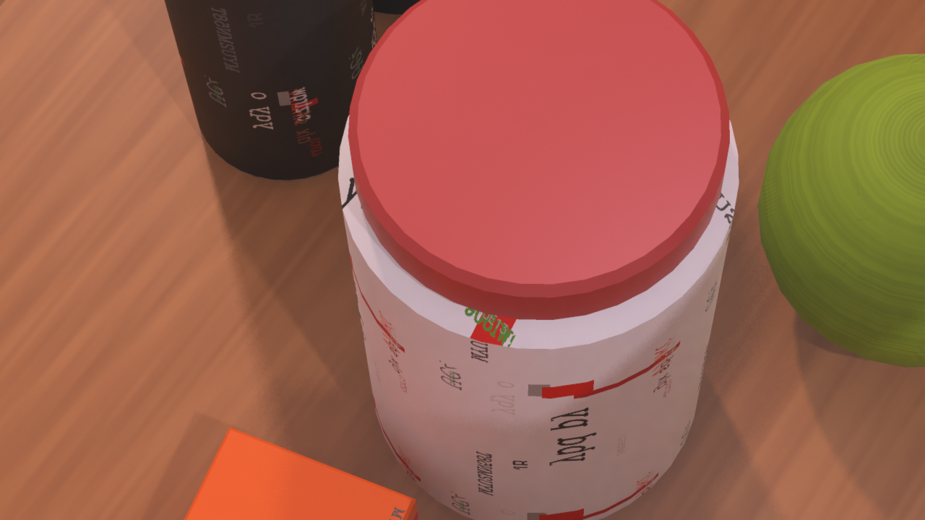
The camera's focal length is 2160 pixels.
[request] Quick check: how far is the jar at (537, 246) from the point at (556, 110) (centimeters)? Roughly is fine. Format: JSON
[reply] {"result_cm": 3}
[request] Estimate the camera's range to the point at (539, 385). (in centimeters) Roughly is fine. Format: JSON
[reply] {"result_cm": 46}
[request] Depth reading at the jar at (537, 246) (centimeters)? Roughly is fine. Format: JSON
[reply] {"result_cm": 43}
[request] In this picture, how far from the camera is the point at (621, 347) (centimeters)? Roughly is fine. Format: JSON
[reply] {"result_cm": 45}
[request] Depth estimate for the point at (402, 411), please. (in centimeters) Roughly is fine. Format: JSON
[reply] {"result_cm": 52}
[request] Do you think the point at (300, 65) or the point at (522, 12) is closer to the camera? Format: JSON
[reply] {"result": "point at (522, 12)"}
[request] I need the actual distance from the point at (866, 284) to the point at (300, 65), not the on-screen one. (in centimeters) Roughly is fine. Format: JSON
[reply] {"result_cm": 15}
[request] So how far away from us is the point at (556, 110) in this picture (centimeters)? Roughly is fine. Format: JSON
[reply] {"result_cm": 45}
